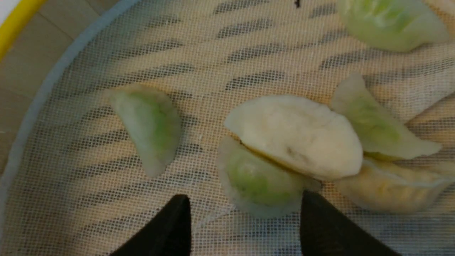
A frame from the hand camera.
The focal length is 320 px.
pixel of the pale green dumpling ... (256, 181)
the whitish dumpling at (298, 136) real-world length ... 55 millimeters
